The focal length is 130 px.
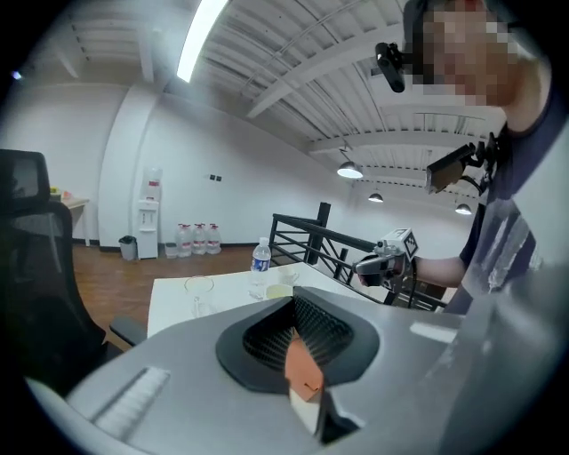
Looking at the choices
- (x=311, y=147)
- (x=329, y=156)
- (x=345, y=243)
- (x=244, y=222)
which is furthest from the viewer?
(x=329, y=156)

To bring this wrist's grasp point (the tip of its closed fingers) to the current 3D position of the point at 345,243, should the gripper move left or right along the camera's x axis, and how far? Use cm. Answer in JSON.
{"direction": "right", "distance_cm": 43.8}

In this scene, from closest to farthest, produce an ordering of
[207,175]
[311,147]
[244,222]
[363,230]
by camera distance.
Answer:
[207,175] → [244,222] → [311,147] → [363,230]

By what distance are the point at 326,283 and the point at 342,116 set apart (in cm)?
277.4

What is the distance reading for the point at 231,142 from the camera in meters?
2.194

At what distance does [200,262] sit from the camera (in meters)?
1.844

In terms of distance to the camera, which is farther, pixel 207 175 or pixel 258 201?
pixel 258 201

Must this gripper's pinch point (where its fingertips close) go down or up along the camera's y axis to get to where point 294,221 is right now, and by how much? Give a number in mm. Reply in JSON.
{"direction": "up", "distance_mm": 81}

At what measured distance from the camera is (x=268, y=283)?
0.566 metres

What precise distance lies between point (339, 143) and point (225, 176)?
255.6cm

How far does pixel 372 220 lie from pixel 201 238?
17.936ft

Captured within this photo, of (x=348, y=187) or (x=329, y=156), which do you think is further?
(x=348, y=187)

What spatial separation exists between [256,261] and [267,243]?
7.2cm

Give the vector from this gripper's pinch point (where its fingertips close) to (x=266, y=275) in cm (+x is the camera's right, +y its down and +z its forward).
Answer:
(-8.6, 12.5, 33.2)

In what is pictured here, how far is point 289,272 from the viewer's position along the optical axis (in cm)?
57.7

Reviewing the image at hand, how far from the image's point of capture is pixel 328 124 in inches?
94.16

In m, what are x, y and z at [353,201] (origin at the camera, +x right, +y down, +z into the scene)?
(2.740, -0.980, 5.354)

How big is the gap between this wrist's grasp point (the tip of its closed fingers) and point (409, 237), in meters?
0.332

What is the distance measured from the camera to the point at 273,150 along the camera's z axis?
2.766 meters

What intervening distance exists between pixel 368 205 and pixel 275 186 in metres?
4.000

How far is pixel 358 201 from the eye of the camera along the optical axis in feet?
17.070

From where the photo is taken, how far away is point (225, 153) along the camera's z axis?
2.183 metres

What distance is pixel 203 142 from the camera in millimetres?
1885

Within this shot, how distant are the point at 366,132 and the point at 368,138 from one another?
0.151 m

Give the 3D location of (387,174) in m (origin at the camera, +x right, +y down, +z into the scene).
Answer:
(2.989, -1.516, 3.423)

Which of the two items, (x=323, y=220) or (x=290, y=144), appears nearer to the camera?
(x=323, y=220)

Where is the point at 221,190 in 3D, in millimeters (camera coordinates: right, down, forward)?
(-1253, -630, 2317)
